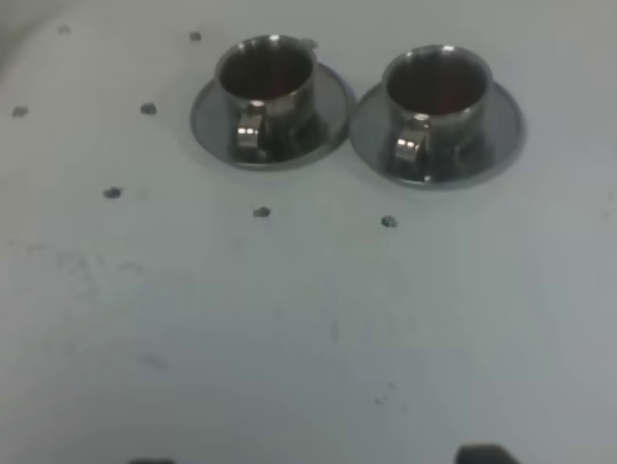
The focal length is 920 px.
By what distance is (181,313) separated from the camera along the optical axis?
0.456m

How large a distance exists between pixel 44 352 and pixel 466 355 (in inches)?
7.98

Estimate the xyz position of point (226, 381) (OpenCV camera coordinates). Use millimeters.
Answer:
(-38, 70, 427)

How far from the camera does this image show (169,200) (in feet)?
1.675

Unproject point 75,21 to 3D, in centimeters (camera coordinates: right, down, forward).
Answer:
(-15.9, -14.3, 63.4)

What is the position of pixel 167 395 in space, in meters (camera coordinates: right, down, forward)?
(-0.065, 0.076, 0.425)

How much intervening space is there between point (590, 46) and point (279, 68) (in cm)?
18.9

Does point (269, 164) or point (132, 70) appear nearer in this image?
point (269, 164)

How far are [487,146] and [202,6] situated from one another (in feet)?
0.781

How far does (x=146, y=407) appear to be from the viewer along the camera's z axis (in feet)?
1.383

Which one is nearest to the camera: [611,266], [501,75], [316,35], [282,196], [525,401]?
[525,401]

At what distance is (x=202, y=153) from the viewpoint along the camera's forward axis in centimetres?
53.4

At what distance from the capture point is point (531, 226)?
18.75 inches

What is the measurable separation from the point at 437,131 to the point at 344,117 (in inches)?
2.76

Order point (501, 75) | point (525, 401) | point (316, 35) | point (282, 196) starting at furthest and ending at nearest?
1. point (316, 35)
2. point (501, 75)
3. point (282, 196)
4. point (525, 401)

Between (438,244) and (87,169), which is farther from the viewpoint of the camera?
(87,169)

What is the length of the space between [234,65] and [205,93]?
0.034 m

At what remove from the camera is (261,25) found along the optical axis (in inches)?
24.12

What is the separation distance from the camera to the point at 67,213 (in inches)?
20.11

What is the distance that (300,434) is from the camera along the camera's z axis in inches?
15.95

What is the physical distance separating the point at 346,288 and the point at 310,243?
0.119 ft

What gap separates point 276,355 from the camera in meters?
0.435

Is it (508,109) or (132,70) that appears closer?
(508,109)
